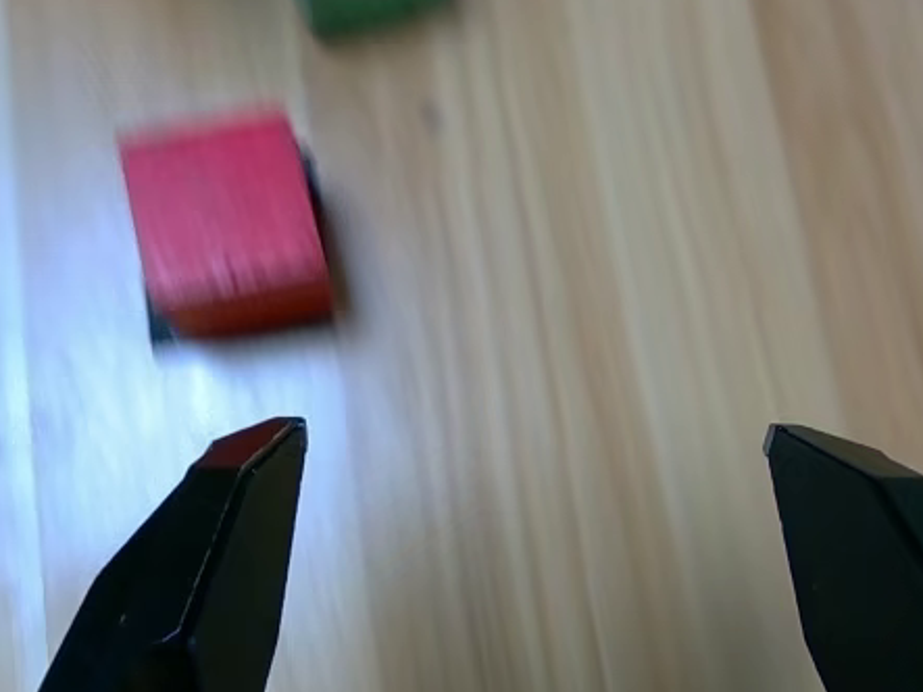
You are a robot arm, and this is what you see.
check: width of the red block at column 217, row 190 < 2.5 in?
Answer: yep
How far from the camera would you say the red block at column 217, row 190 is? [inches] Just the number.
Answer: 7.3
